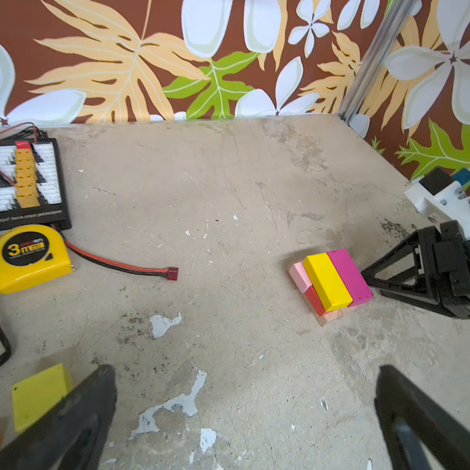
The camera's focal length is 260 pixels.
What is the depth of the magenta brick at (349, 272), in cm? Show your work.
Actual span: about 6.2 cm
Opposite edges: (340, 249), (362, 303)
Span in pixels = sqrt((362 - 340)^2 + (303 - 249)^2) = 58 px
Distance = focal length * actual span / span in pixels = 260 * 6.2 / 58 = 27.8 cm
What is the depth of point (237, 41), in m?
0.466
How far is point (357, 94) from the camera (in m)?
0.678
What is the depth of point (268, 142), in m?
0.511
